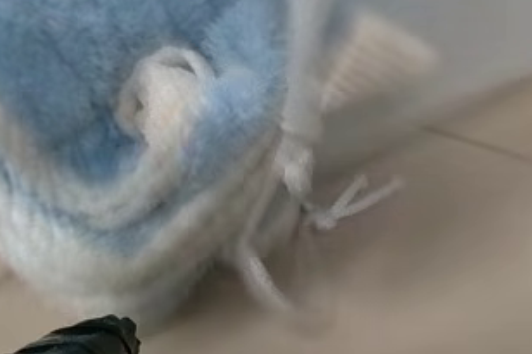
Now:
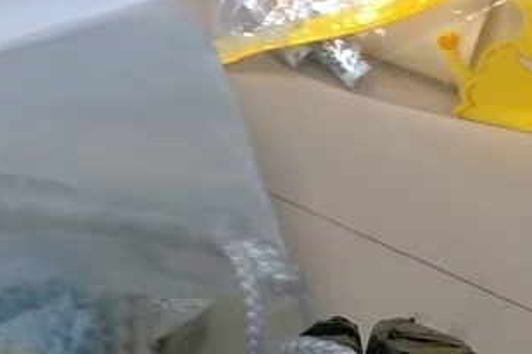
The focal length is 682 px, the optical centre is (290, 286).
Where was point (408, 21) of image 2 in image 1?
out of view
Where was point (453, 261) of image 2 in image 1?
out of view
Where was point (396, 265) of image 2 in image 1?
out of view
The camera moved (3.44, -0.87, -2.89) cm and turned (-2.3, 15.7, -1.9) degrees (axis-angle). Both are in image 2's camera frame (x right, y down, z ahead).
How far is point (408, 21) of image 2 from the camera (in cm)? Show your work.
In image 1: out of view, so can't triangulate
Estimated depth ~ 28.7 cm
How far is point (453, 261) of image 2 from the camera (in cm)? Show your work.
In image 1: out of view, so can't triangulate
Estimated depth ~ 24.4 cm
